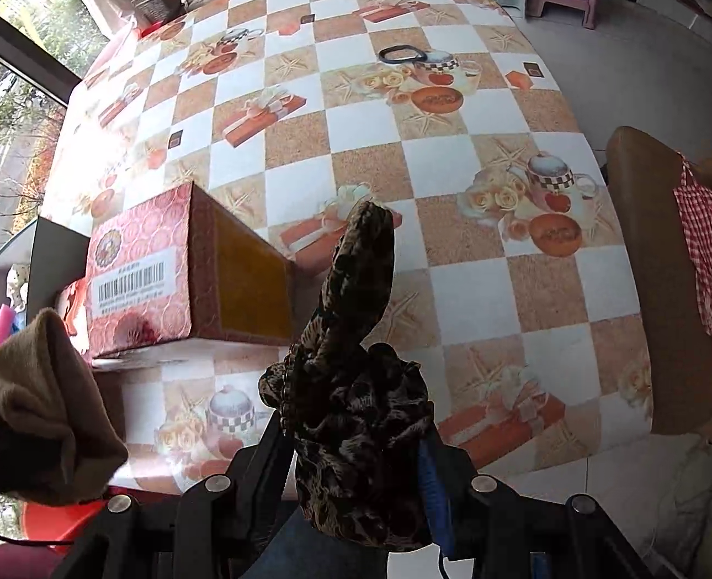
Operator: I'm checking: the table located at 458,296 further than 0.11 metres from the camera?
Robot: Yes.
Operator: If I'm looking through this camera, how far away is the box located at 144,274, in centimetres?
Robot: Approx. 13.6 centimetres.
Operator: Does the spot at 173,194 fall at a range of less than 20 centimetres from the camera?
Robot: Yes.
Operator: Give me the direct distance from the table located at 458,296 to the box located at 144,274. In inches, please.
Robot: Approx. 8.6 inches.
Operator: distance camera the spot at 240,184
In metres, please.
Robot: Approx. 0.314 metres.
